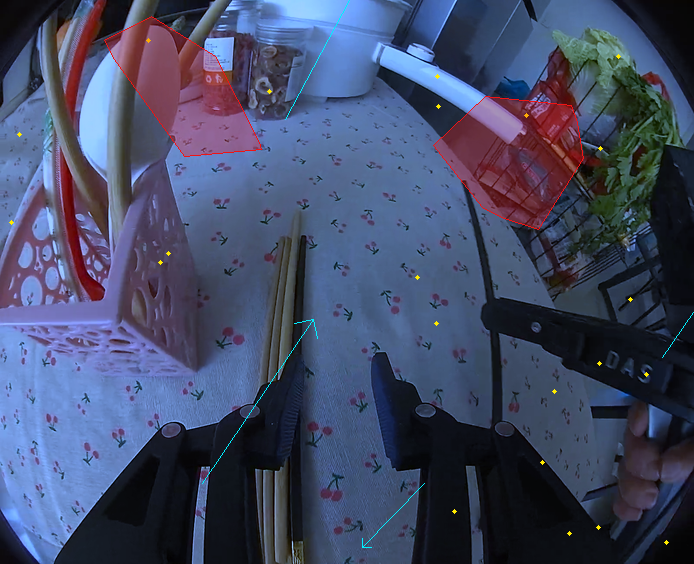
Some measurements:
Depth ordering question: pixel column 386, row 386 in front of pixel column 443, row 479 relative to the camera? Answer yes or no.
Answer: no
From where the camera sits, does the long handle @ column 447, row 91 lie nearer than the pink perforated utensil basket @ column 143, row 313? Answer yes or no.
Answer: no
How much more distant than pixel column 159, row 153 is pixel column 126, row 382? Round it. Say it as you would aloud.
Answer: two inches
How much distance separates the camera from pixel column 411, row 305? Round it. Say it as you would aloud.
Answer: seven inches
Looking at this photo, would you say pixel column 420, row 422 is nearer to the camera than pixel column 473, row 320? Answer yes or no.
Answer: yes
